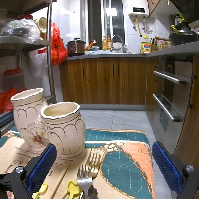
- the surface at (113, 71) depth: 152.1 cm
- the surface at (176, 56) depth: 59.9 cm
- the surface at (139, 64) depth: 142.8 cm
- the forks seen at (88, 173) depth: 16.7 cm
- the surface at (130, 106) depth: 162.3 cm
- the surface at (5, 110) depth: 48.0 cm
